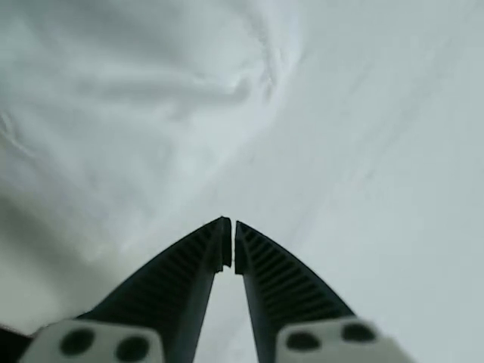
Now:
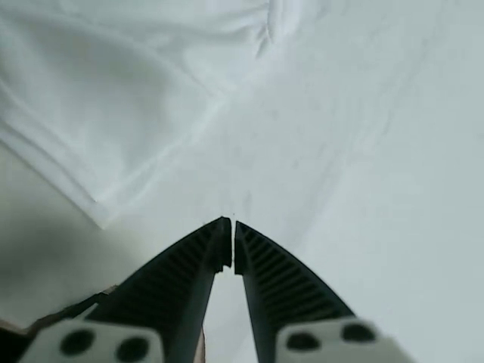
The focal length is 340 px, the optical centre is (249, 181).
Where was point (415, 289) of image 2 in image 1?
[390, 323]
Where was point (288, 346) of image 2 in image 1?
on the gripper
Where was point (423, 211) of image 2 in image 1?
[405, 255]
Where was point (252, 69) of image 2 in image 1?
[228, 115]
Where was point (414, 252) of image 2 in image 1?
[391, 292]
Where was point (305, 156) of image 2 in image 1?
[283, 200]
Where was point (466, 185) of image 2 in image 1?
[455, 233]
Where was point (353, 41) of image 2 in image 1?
[339, 85]
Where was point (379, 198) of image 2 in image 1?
[358, 242]
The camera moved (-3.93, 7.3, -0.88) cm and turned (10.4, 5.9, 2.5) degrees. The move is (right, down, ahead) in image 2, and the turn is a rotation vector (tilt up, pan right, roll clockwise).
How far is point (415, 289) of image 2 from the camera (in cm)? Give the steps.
Same point in image 1: (390, 323)
Lens distortion: small
Corrected for the turn = (390, 323) rotated by (-10.4, -5.9, -2.5) degrees = (369, 389)
Shift in y = 389 - 289 = 100 px
Pixels from centre = 389 - 181 = 208 px
Depth = (focal length * move down - pixels from centre * move ahead) / shift = (340 * 7.3 - 208 * (-0.88)) / 100 = (2482 - (-183.04)) / 100 = 2665.04 / 100 = 26.7 cm
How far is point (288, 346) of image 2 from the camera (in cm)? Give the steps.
Same point in image 1: it moves with the camera, so can't triangulate
Estimated depth ≈ 7.3 cm
